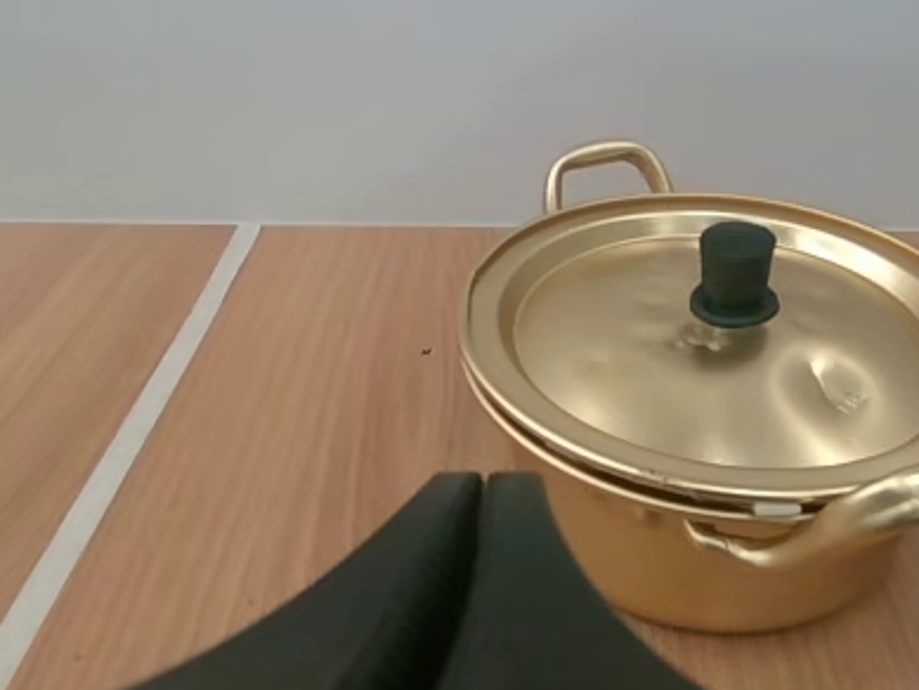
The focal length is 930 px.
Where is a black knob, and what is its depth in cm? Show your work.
Location: (735, 296)
Opposite edges: (734, 220), (734, 327)
Apparent size = 327 - 220 = 107 px
Actual size: about 3.3 cm
Distance from the camera = focal length * actual size / apparent size = 930 * 3.3 / 107 = 28.7 cm
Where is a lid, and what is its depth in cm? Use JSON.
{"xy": [702, 346], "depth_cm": 27.3}
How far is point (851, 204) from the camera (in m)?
0.497
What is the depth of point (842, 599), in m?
0.272
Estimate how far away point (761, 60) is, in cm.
45.5
